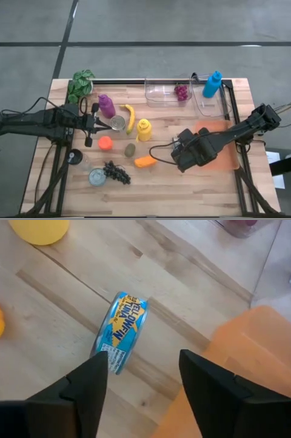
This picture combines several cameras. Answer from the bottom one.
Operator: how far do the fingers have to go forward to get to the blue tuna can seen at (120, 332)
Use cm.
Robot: 6.4 cm.
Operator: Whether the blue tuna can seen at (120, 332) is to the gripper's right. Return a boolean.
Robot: false
